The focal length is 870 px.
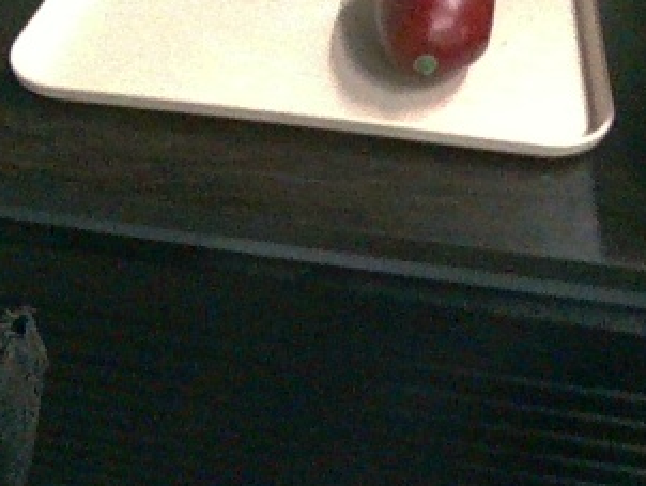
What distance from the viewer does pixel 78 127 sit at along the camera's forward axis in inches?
16.37

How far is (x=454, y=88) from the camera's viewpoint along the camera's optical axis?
0.43 metres

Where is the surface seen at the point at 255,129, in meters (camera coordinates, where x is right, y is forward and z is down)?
(-0.033, 0.416, -0.055)

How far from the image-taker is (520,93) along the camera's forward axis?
0.43 meters

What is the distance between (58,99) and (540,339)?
0.26 m

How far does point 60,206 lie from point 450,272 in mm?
174

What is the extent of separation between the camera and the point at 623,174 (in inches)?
15.59

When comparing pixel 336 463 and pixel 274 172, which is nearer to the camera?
pixel 274 172

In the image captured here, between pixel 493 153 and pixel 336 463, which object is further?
pixel 336 463

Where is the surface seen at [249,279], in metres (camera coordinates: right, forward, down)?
(-0.034, 0.397, 0.016)

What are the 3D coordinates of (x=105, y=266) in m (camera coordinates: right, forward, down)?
(-0.103, 0.411, 0.011)

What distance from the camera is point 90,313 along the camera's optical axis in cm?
44.0

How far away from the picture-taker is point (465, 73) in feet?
1.45

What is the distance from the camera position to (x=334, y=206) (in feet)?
1.25

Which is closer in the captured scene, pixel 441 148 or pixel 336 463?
pixel 441 148

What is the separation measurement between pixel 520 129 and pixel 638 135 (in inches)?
2.25

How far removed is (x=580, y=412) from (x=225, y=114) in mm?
226

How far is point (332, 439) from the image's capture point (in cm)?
48.6

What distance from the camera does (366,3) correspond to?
487 millimetres

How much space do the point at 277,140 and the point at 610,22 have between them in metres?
0.21

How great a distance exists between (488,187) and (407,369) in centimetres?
10.0
